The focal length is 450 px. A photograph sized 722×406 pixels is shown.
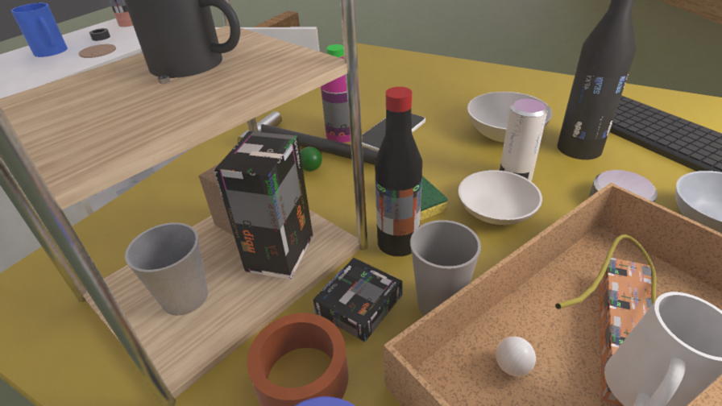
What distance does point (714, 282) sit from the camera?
55.6cm

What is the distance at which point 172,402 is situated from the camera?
1.555ft

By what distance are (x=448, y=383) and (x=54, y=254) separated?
0.480 m

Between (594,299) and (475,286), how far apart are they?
177 millimetres

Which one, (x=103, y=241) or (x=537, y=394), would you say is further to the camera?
(x=103, y=241)

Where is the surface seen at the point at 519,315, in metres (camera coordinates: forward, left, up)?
(0.542, -0.189, -0.134)

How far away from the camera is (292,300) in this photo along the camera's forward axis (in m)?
0.573

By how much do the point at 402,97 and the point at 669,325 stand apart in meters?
0.336

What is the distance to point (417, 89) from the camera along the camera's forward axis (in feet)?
3.433

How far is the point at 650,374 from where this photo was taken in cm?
37.6

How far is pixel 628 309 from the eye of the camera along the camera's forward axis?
495 millimetres

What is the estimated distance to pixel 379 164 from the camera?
55.5 centimetres

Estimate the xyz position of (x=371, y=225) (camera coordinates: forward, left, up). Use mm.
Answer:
(686, -15, -33)

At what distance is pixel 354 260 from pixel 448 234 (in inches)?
5.15

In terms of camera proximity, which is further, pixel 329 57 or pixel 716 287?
pixel 716 287

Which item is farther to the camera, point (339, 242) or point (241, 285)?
point (339, 242)

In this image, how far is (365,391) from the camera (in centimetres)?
47.9
